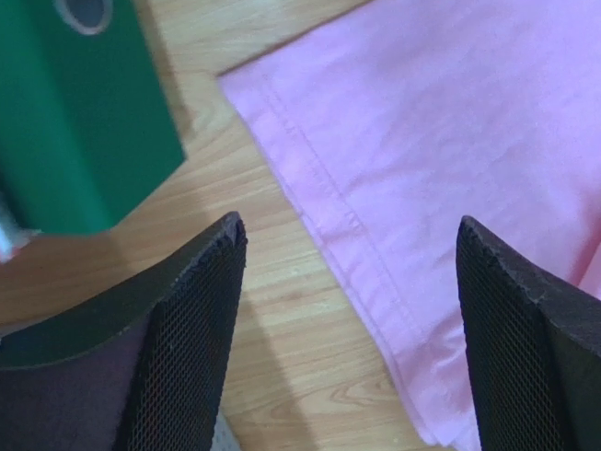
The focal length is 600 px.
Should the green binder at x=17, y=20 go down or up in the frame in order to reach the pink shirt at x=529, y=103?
down

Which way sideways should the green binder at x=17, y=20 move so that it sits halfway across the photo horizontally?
right

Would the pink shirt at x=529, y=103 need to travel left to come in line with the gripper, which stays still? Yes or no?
Yes.

